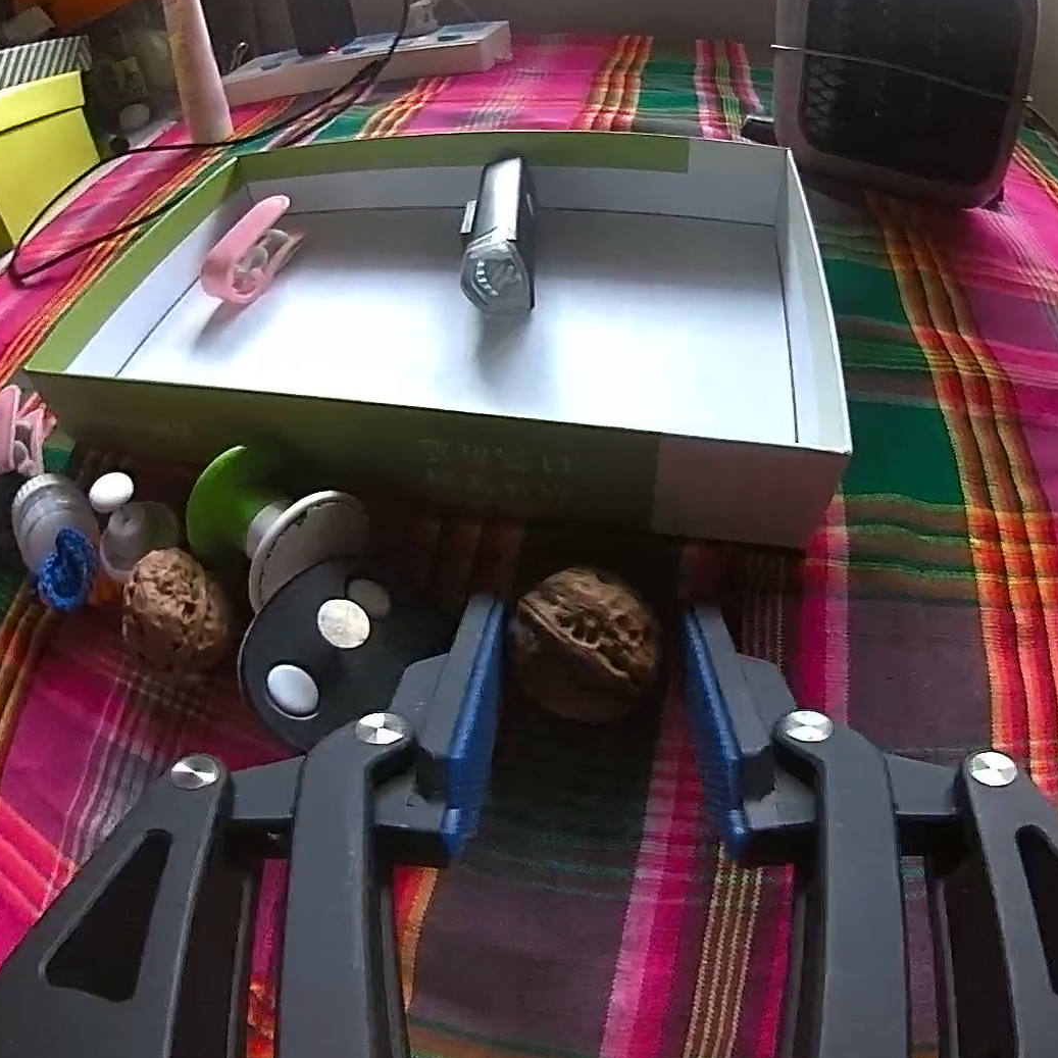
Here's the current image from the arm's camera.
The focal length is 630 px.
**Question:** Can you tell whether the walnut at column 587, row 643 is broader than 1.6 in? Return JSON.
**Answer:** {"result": false}

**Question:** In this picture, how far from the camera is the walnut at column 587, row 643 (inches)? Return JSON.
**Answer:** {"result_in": 4.3}

